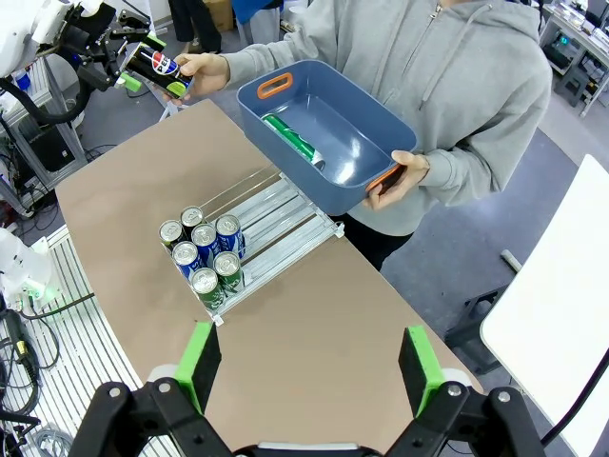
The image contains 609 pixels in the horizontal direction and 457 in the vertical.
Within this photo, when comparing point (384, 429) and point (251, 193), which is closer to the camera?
point (384, 429)

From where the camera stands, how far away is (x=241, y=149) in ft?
3.16

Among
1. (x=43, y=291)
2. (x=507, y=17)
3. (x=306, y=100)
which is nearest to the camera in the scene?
(x=507, y=17)

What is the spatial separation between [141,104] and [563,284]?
8.960 ft

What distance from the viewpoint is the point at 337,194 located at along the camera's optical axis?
518mm

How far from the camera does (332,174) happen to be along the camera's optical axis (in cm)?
61.6

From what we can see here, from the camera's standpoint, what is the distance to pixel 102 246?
31.25 inches

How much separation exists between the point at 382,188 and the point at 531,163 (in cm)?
253.9

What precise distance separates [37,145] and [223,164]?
5.499 ft

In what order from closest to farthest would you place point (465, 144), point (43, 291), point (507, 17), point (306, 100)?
point (507, 17) → point (465, 144) → point (306, 100) → point (43, 291)

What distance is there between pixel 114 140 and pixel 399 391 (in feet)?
7.58

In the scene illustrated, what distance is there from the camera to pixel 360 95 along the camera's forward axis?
58.2cm

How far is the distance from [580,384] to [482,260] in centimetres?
127.5

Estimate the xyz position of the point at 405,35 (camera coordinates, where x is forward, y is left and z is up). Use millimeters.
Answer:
(529, -187, 361)

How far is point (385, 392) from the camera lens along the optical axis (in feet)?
2.22

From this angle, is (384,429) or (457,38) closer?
(457,38)

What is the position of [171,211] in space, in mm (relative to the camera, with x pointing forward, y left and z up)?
(853, 342, 61)

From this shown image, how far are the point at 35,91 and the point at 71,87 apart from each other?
55.08 inches

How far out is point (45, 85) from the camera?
51.39 inches

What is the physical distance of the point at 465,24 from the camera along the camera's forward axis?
0.44 m

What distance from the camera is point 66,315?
821mm

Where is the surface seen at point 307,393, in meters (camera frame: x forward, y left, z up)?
(0.671, -0.011, -0.334)

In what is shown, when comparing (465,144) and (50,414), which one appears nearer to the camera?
(465,144)
